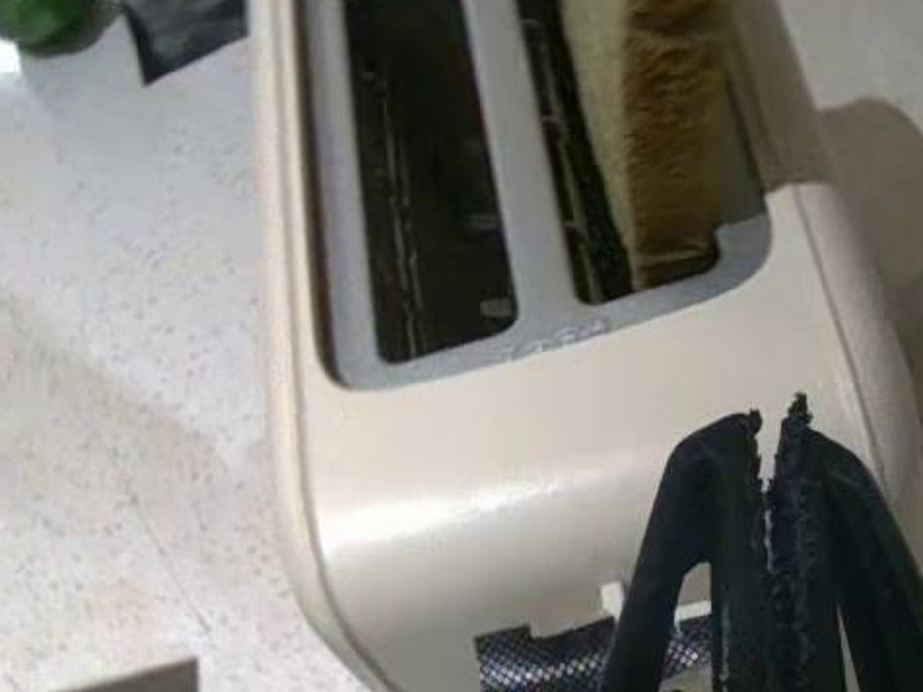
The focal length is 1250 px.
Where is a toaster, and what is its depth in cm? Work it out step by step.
Pixel: (492, 383)
Edge pixels: (268, 417), (845, 212)
Apparent size = √((845 - 268)² + (417 - 212)²) = 612 px
Actual size ≈ 12.3 cm
Depth = focal length · actual size / apparent size = 1250 · 12.3 / 612 = 25.1 cm
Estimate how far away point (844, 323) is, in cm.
23.3
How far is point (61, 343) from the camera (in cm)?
51.0
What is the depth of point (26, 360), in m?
0.510
